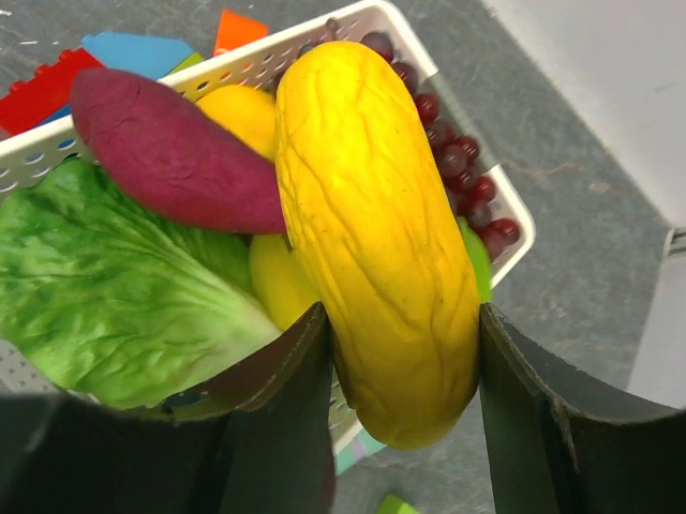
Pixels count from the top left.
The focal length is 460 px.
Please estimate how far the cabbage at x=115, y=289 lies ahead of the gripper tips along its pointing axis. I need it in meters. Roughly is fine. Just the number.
0.03
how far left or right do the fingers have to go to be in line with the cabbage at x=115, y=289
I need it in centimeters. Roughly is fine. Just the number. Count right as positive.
-12
